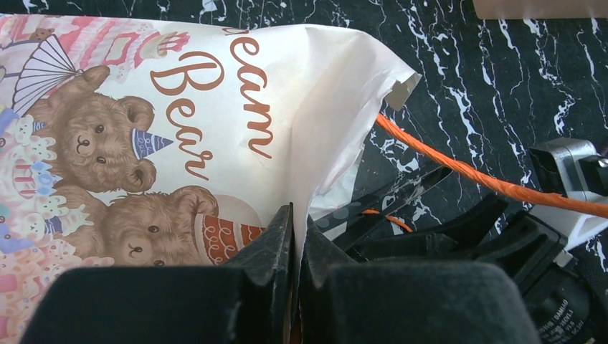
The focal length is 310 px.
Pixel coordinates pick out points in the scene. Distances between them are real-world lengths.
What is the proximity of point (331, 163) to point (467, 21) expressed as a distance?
15.83 inches

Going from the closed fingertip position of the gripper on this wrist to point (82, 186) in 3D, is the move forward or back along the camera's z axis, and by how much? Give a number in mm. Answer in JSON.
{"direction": "forward", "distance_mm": 24}

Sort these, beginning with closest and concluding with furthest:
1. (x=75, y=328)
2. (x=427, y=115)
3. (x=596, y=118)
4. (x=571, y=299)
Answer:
(x=75, y=328), (x=571, y=299), (x=427, y=115), (x=596, y=118)

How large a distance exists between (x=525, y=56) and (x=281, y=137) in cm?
44.2

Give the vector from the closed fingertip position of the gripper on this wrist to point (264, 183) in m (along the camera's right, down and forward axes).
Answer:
(-0.014, -0.015, 0.000)

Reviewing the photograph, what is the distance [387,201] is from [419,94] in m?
0.138

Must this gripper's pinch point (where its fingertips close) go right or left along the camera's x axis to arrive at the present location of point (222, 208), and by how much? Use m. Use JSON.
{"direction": "left", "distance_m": 0.035}

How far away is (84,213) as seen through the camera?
0.173m

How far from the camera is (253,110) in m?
0.153

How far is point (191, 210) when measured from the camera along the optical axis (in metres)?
0.156

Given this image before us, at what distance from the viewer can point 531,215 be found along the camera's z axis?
205mm

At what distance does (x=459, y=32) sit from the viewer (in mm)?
398

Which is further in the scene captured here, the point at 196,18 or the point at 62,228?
the point at 196,18

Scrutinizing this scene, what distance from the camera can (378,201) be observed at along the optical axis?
0.310 metres

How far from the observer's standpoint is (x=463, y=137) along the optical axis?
371mm

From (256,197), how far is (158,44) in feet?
0.346

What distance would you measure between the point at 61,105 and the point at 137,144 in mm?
59

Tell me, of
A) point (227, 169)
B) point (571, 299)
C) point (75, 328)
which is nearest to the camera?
point (75, 328)

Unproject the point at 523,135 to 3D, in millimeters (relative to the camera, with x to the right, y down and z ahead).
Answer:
(290, -52, 396)

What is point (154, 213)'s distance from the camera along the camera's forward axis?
0.532 feet

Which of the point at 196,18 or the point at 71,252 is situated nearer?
the point at 71,252

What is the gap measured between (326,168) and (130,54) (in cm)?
13.7

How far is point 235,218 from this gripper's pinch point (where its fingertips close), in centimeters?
2.9

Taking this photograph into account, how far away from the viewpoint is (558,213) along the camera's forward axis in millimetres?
199

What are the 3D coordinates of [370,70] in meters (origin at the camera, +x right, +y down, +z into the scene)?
(0.030, -0.043, 0.129)

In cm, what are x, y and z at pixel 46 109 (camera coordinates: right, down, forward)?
(-14.8, -3.9, 18.0)

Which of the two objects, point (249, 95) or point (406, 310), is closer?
point (406, 310)
